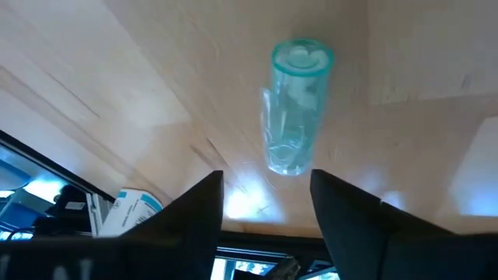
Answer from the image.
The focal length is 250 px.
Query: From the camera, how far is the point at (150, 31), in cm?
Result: Roughly 10.5 cm.
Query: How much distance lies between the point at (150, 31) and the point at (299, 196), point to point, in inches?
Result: Roughly 6.2 in.
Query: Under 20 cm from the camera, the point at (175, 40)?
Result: Yes.
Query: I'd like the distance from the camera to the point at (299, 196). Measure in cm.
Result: Roughly 20.3 cm.
